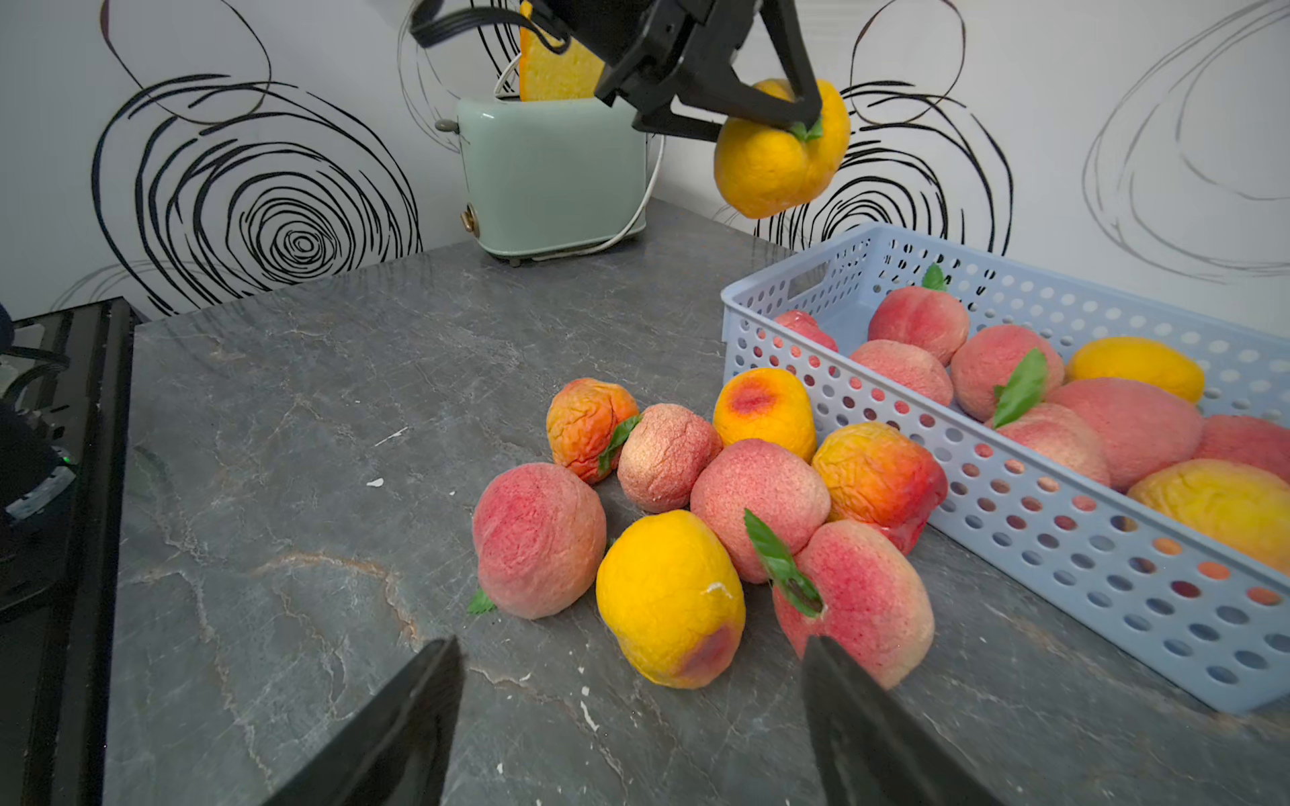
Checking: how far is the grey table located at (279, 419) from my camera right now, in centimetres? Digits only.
36
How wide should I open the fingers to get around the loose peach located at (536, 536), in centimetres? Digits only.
7
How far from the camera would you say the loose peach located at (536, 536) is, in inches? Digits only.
8
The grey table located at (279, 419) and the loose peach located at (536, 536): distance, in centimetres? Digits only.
29
